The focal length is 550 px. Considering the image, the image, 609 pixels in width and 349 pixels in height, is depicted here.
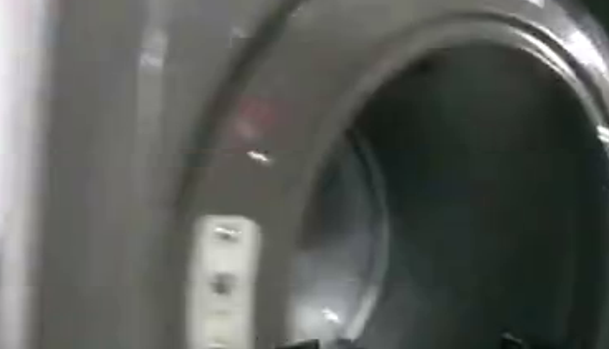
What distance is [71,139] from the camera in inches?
11.33

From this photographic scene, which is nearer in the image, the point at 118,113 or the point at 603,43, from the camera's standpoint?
the point at 118,113

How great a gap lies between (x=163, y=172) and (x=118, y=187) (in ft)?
0.07

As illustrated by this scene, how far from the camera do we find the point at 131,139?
0.29m

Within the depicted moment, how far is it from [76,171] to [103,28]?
0.07 m

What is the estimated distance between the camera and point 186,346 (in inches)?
11.48

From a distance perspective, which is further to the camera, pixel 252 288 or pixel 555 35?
pixel 555 35

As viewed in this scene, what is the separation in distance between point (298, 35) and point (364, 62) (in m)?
0.05

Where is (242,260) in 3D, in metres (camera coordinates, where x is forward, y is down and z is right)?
(0.306, 0.048, -0.033)

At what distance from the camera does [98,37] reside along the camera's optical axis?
29.2cm

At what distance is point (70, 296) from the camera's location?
27.5 cm

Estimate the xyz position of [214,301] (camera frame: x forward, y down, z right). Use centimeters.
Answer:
(30.0, 6.9, -4.8)

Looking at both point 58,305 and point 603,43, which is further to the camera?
point 603,43

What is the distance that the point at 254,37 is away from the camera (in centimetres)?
31.1

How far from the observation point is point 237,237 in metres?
0.30

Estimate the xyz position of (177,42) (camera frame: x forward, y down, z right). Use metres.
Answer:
(0.296, -0.066, -0.062)

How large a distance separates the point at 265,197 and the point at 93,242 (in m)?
0.09

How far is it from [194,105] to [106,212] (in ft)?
0.23

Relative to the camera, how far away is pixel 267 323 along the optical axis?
314 mm

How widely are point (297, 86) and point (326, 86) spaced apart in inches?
0.81

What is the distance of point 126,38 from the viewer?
290 millimetres
